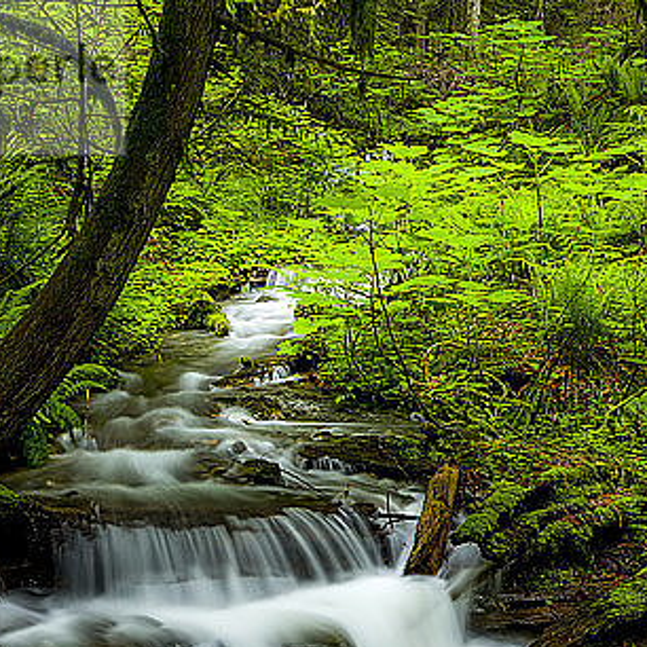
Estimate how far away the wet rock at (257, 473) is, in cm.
554.3
